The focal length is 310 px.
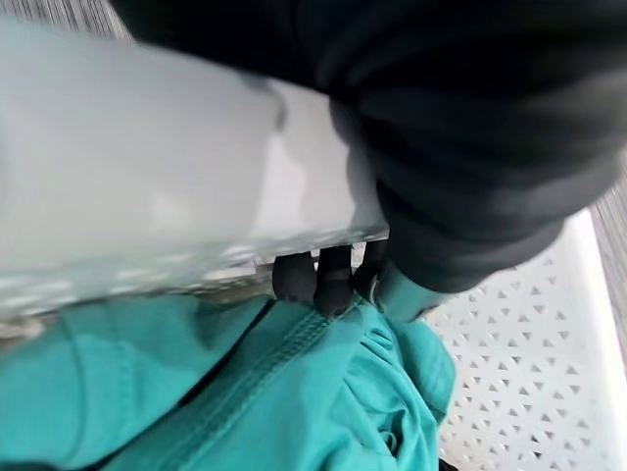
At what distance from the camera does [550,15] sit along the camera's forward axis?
0.034 m

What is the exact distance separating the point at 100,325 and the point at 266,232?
7.0 cm

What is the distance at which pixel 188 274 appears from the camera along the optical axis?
0.086 metres

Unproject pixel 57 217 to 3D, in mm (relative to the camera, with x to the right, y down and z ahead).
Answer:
(-37, -5, 43)

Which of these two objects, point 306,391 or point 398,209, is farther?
point 306,391

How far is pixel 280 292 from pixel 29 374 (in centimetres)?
7.1

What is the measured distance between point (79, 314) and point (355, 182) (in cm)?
8.9

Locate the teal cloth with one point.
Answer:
(245, 392)

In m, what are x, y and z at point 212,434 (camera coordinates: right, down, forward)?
(-0.035, 0.059, 0.100)

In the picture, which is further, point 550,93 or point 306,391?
point 306,391

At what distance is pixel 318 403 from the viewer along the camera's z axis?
0.120 meters

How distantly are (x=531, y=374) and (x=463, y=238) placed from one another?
0.601 feet

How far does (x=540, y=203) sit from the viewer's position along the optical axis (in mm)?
54

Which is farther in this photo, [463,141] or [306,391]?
[306,391]

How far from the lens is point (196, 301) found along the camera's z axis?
4.52 inches

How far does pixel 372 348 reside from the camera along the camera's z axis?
0.558 feet

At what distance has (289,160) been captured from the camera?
6.5 cm

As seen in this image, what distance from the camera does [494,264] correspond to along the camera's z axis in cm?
7.1
